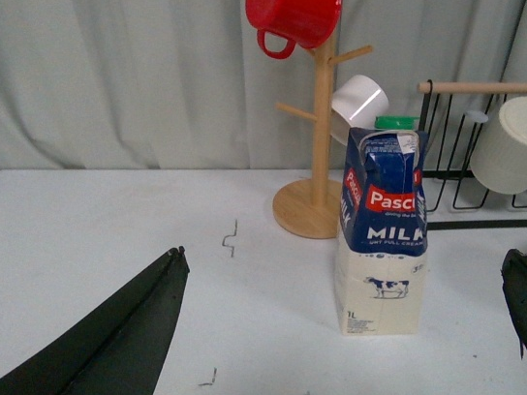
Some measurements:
Viewed from the camera, which direction does the wooden mug tree move if it trades places with the white mug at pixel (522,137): right or left?
[1] right
[2] left
1
Making a collage where they overlap and the real depth order is kept, which of the cup or the wooden mug tree goes behind?
[1] the cup
[2] the wooden mug tree
2
If the camera pans steadily, which direction, right or left, keeps the white mug in view the longest?
[1] left
[2] right
2
Towing the wooden mug tree and the cup away from the lens together, is the cup the trailing one?
[1] yes
[2] no
1
